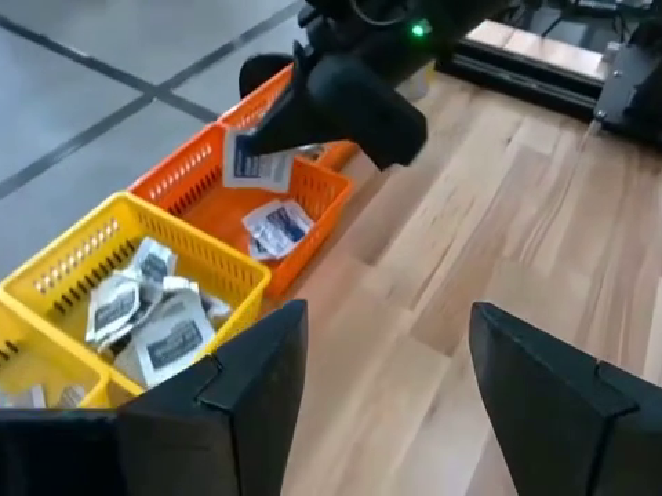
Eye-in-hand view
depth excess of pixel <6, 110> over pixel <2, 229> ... 39.0 centimeters
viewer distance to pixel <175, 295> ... 31.9 centimeters
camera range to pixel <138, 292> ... 32.3 centimeters
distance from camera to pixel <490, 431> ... 30.1 centimeters
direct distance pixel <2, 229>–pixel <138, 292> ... 152.1 centimeters
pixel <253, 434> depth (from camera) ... 6.6 centimeters
